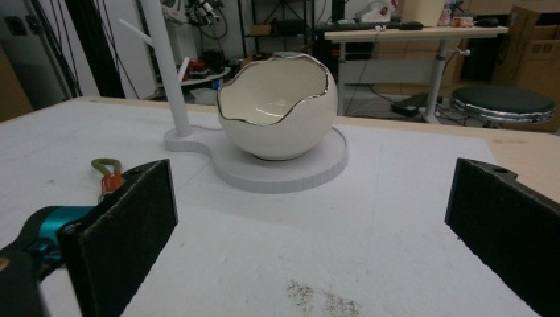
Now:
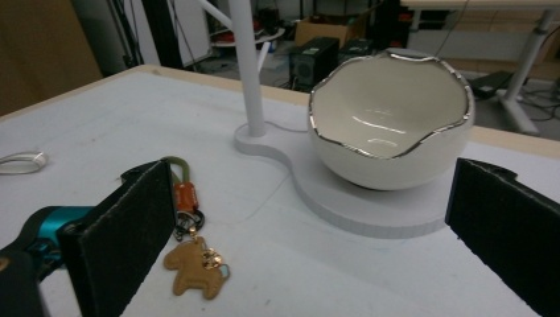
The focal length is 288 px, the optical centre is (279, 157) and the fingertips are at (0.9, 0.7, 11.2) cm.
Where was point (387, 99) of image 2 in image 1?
[283, 92]
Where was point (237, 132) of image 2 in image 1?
[166, 135]
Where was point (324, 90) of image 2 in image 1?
[231, 88]
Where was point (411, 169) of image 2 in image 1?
[292, 132]
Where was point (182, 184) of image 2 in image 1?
[113, 174]
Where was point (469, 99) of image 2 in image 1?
[328, 80]
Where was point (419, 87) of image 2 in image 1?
[301, 79]
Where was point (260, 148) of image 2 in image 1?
[186, 144]
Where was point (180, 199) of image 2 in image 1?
[110, 185]
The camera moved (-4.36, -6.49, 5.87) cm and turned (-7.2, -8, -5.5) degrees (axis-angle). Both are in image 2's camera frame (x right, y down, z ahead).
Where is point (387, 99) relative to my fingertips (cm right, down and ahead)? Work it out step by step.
Same point in image 1: (283, 92)
Lens distortion: small
Corrected for the turn = (283, 92) rotated by (7.2, 8, 5.5) degrees = (333, 54)
Shift in x = 333 − 387 = -54 px
Pixels from centre = 333 − 279 = 54 px
Depth = (focal length × move right − pixels from centre × move ahead) / shift = (288 × (-4.36) − 54 × 5.87) / (-54) = (-1255.68 − 316.98) / (-54) = -1572.66 / (-54) = 29.1 cm
Right of the camera = (x − centre x) × depth / focal length = (387 − 279) × 29.1 / 288 = 10.9 cm
Down from the camera = (y − centre y) × depth / focal length = (99 − 157) × 29.1 / 288 = -5.9 cm
From the fingertips = (right, down, depth) − fingertips = (10.9, -5.9, 29.1) − (0.9, 0.7, 11.2) = (10.0, -6.6, 17.9) cm
Is that point where the fingertips would close? no
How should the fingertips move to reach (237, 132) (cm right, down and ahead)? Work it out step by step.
Same point in image 1: (166, 135)
Lens distortion: small
Corrected for the turn = (166, 135) rotated by (7.2, 8, 5.5) degrees = (213, 91)
Shift in y = 91 − 132 = -41 px
Pixels from centre = 91 − 157 = -66 px
Depth = (focal length × move down − pixels from centre × move ahead) / shift = (288 × (-6.49) − (-66) × 5.87) / (-41) = (-1869.12 − (-387.42)) / (-41) = -1481.7 / (-41) = 36.1 cm
Right of the camera ≈ -5.4 cm
Down from the camera ≈ -3.2 cm
From the fingertips = (right, down, depth) − fingertips = (-5.4, -3.2, 36.1) − (0.9, 0.7, 11.2) = (-6.3, -3.9, 24.9) cm
Is that point where the fingertips would close? no
